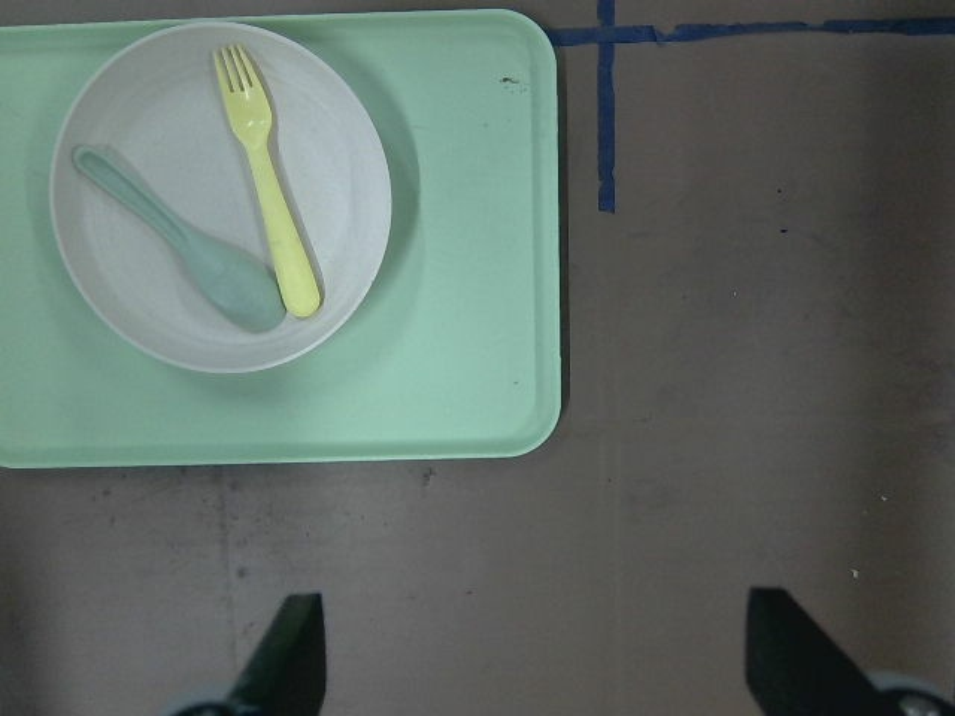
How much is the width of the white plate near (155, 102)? About 7.8 in
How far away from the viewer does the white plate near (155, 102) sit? About 16.3 in
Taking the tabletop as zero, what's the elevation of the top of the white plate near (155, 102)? About 0.8 in
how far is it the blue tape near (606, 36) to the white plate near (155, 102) About 10.8 in
